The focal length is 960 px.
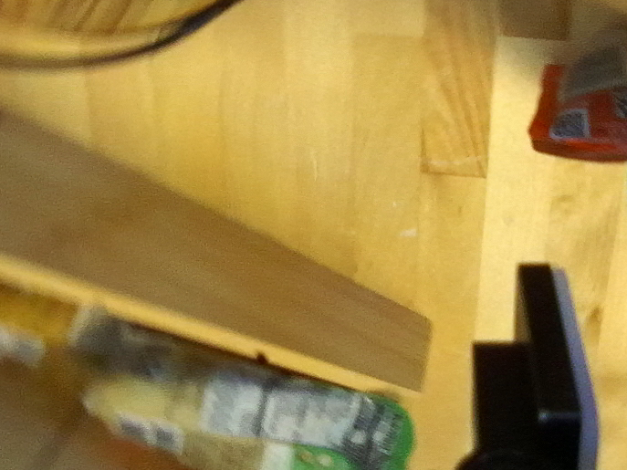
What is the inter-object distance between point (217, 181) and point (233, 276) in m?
0.050

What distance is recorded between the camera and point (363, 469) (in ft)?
1.323

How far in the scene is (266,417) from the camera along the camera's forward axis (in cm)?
40.4

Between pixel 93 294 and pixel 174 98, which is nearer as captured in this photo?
pixel 93 294

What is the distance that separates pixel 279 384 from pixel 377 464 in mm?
52

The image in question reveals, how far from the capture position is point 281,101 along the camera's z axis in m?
0.402

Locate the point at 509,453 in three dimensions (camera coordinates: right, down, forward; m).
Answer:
(0.022, 0.025, 0.107)

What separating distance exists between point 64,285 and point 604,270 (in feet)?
0.722

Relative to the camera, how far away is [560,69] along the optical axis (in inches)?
14.10

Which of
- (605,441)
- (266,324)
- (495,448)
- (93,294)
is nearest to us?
(495,448)

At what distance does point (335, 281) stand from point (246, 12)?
12.2cm

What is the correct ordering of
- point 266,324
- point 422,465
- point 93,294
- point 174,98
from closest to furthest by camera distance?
point 93,294 < point 266,324 < point 174,98 < point 422,465

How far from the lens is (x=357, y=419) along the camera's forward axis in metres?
0.397

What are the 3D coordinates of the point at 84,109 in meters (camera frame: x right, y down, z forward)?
(-0.095, -0.053, 0.422)

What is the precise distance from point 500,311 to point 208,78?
0.533ft

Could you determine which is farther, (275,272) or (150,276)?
(275,272)

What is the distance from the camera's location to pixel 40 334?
427mm

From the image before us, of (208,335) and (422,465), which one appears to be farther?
(422,465)

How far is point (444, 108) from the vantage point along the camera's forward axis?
1.275ft

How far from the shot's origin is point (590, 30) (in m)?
0.362

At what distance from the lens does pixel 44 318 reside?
1.398ft

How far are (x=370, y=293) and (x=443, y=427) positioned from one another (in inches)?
3.20

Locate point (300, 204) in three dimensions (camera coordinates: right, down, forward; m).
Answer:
(-0.005, -0.013, 0.423)
